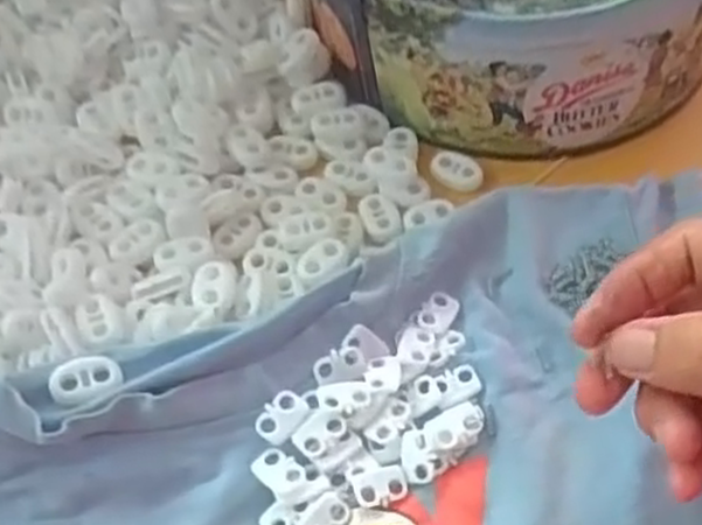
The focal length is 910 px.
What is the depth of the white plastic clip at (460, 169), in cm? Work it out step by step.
Opposite edges: (430, 162), (484, 181)
Real size ≈ 2.4 cm
Size in the image = √((484 - 430)² + (181 - 162)²) = 57 px
Depth = focal length × real size / size in the image = 910 × 2.4 / 57 = 38.3 cm
